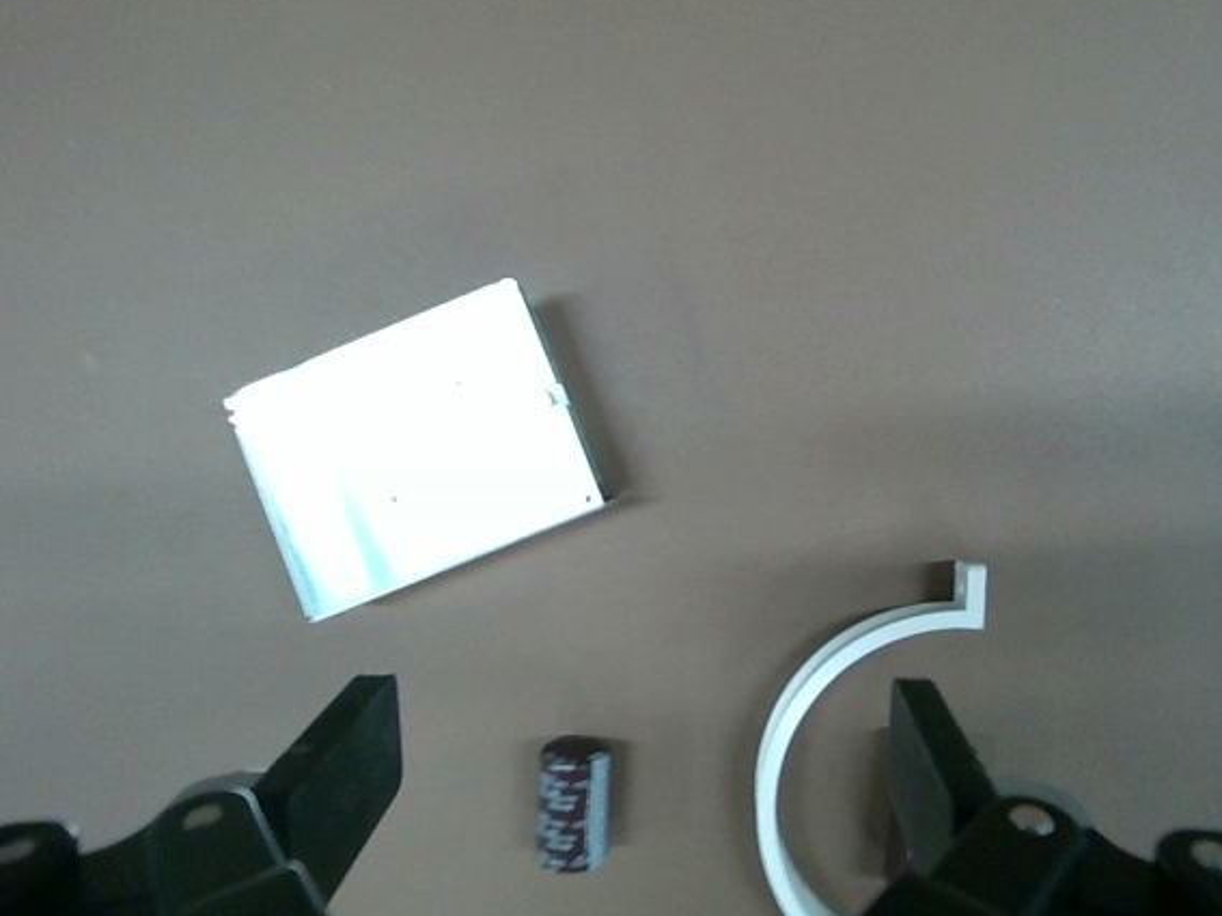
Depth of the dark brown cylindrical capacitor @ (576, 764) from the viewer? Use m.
approximately 0.340m
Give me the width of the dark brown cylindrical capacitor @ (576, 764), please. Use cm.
approximately 2.8cm
